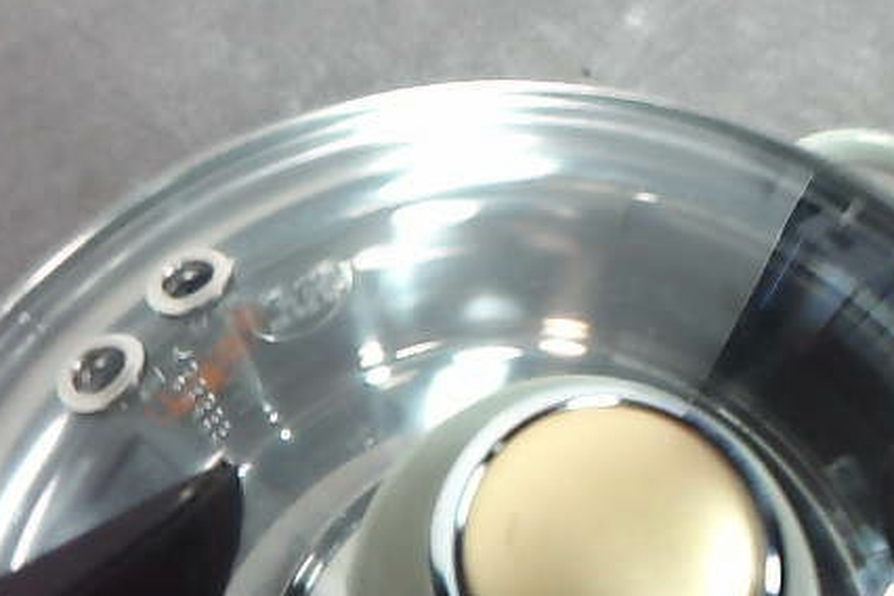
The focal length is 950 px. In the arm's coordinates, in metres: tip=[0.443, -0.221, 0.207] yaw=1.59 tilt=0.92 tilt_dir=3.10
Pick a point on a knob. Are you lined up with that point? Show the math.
Knob: at (607, 557)
Going straight down, the gripper lands at: (562, 488)
Offset right in the image ≈ 0.005 m
Offset up in the image ≈ -0.012 m
Image right, in the arm's axes = (cos(yaw), sin(yaw)) = (cos(1.59), sin(1.59)) = (-0.019, 1.000)
Image up, in the arm's axes = (-sin(yaw), cos(yaw)) = (-1.000, -0.019)
Move = offset right × image right + offset up × image up = 0.005 × (-0.019, 1.000) + (-0.012) × (-1.000, -0.019) = (0.012, 0.005) m
New position = tip + move = (0.443, -0.221) + (0.012, 0.005) = (0.455, -0.216) m
Distance to move = √(0.012² + 0.005²) = 0.013 m
Lined up (within 0.02 m)? 0.013 < 0.02, so yes
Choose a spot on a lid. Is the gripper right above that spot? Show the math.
Lid: at (506, 229)
Going straight down, the gripper lands at: (562, 488)
Offset right in the image ≈ -0.009 m
Offset up in the image ≈ 0.088 m
Image right, in the arm's axes = (cos(yaw), sin(yaw)) = (cos(1.59), sin(1.59)) = (-0.019, 1.000)
Image up, in the arm's axes = (-sin(yaw), cos(yaw)) = (-1.000, -0.019)
Move = offset right × image right + offset up × image up = -0.009 × (-0.019, 1.000) + 0.088 × (-1.000, -0.019) = (-0.088, -0.011) m
New position = tip + move = (0.443, -0.221) + (-0.088, -0.011) = (0.355, -0.232) m
Distance to move = √((-0.088)² + (-0.011)²) = 0.089 m
Lined up (within 0.02 m)? 0.089 ≥ 0.02, so no
